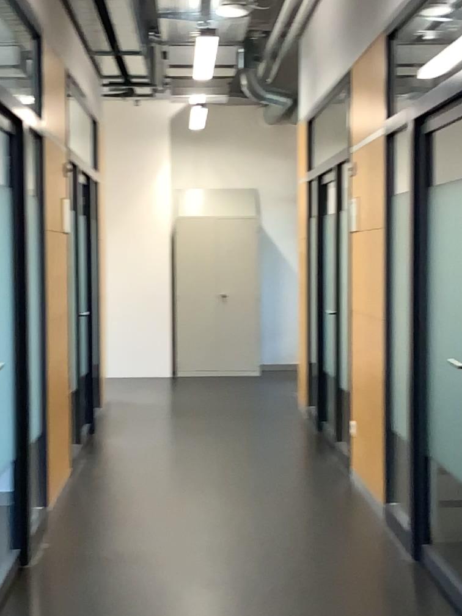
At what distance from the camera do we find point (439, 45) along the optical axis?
4002mm

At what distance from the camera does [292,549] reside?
15.4ft

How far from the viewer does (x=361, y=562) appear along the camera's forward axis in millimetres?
4516

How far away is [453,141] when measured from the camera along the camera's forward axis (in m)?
3.81
